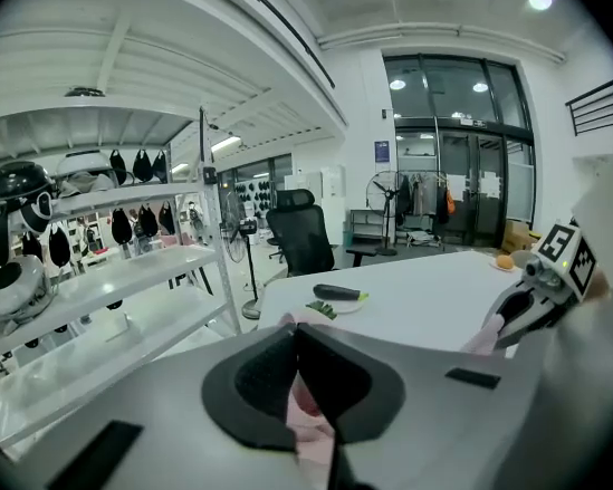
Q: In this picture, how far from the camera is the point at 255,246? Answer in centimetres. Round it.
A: Measured from the camera, the point at 255,246 is 446 cm away.
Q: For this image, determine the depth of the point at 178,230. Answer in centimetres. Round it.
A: The point at 178,230 is at a depth of 114 cm.
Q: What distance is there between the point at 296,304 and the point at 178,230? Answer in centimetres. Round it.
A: A straight line from the point at 296,304 to the point at 178,230 would be 124 cm long.
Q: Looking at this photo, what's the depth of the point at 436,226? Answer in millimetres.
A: The range from the camera to the point at 436,226 is 3066 mm.
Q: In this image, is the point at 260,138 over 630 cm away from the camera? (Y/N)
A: N.
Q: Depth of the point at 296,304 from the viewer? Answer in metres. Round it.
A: Relative to the camera, the point at 296,304 sits at a depth of 0.48 m.
